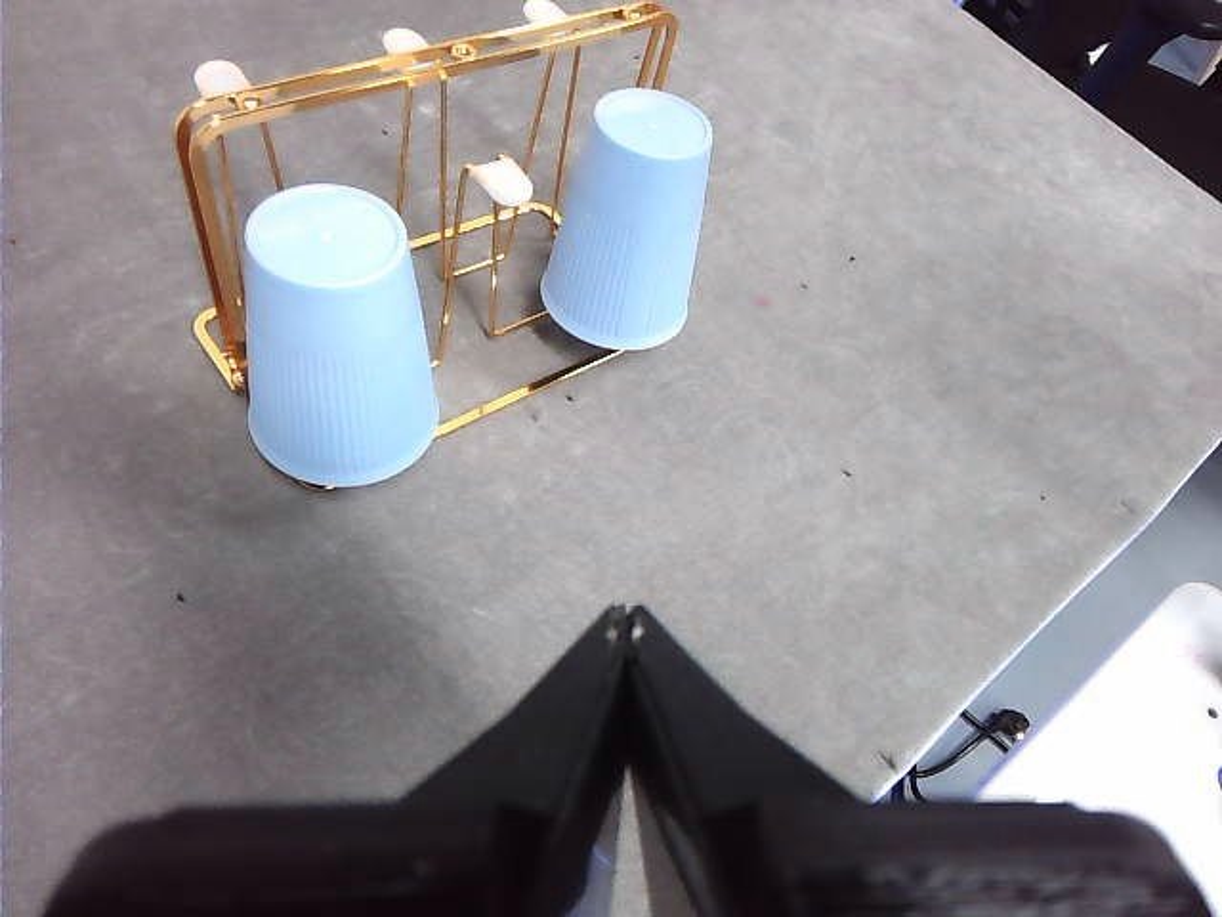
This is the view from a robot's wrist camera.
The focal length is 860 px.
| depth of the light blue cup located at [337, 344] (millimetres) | 327 |
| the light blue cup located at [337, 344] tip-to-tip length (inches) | 5 |
